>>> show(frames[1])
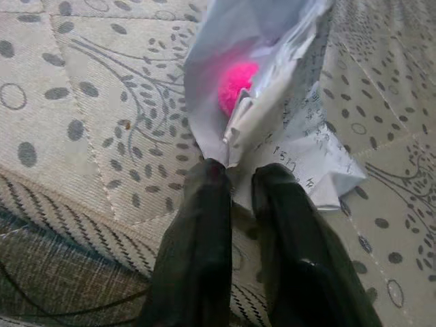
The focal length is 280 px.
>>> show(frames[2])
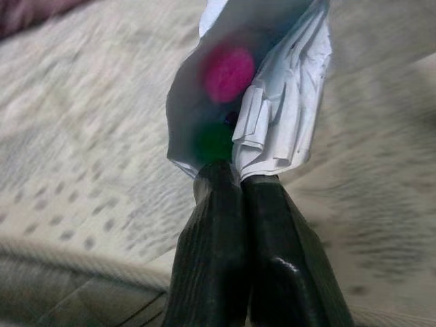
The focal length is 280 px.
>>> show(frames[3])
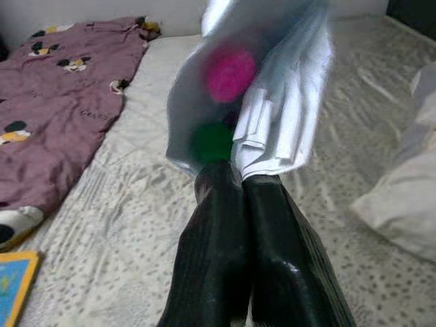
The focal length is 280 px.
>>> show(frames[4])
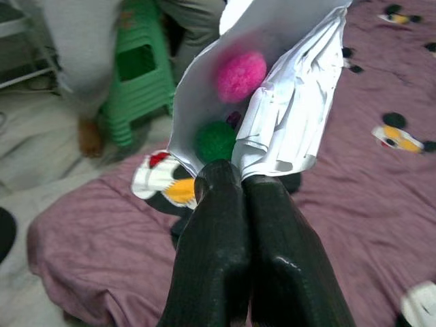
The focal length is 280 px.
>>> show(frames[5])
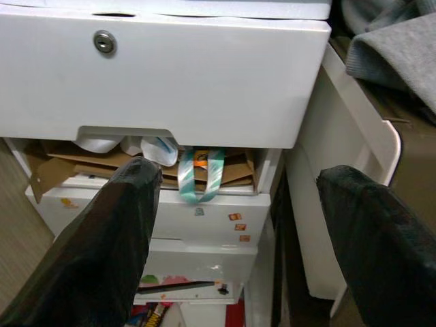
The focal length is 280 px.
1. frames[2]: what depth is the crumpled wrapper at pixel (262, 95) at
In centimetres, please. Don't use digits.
ten centimetres
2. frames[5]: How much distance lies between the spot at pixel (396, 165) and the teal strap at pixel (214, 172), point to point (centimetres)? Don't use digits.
twenty-six centimetres
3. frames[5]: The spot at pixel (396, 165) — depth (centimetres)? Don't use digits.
seventeen centimetres
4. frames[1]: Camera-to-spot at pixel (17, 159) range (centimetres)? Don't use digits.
eight centimetres
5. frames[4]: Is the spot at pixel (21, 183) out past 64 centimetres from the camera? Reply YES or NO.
YES
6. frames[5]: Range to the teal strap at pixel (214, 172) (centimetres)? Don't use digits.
forty centimetres
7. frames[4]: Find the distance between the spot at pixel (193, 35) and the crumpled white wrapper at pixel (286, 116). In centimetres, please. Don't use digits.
ninety-seven centimetres
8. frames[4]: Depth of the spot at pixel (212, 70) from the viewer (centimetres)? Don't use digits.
nine centimetres
